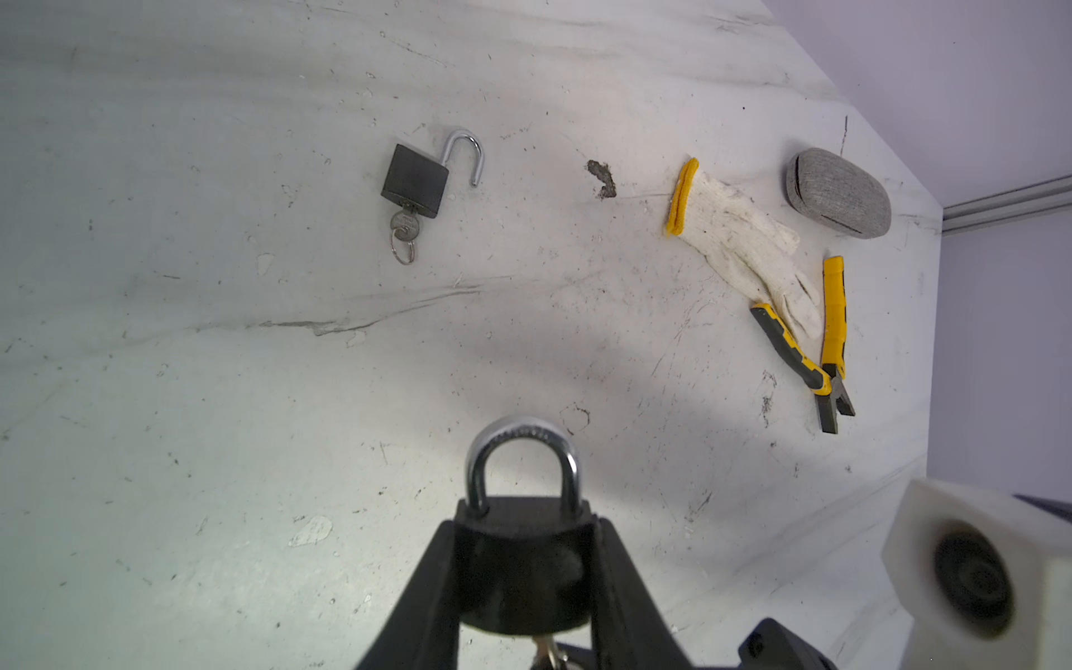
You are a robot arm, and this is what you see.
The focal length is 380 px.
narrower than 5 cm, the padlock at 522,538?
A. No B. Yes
B
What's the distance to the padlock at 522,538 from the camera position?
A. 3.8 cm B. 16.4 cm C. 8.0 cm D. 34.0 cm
C
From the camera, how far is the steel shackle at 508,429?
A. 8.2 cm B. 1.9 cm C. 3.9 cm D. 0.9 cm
A
